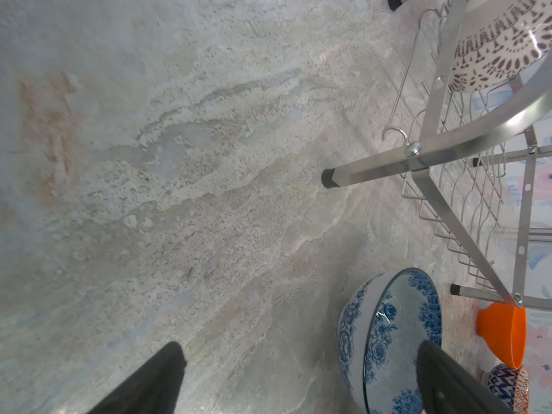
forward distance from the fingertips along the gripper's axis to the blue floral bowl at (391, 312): 0.11 meters.
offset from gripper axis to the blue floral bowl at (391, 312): 0.09 meters right and 0.10 meters down.
